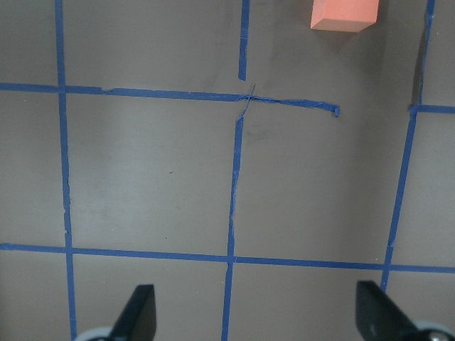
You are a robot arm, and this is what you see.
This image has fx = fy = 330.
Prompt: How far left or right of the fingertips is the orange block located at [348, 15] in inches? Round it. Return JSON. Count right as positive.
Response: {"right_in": 5}

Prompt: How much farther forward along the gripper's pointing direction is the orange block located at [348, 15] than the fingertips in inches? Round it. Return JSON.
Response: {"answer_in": 9}

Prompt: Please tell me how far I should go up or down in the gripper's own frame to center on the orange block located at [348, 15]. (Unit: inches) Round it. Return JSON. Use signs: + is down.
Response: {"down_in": -8}

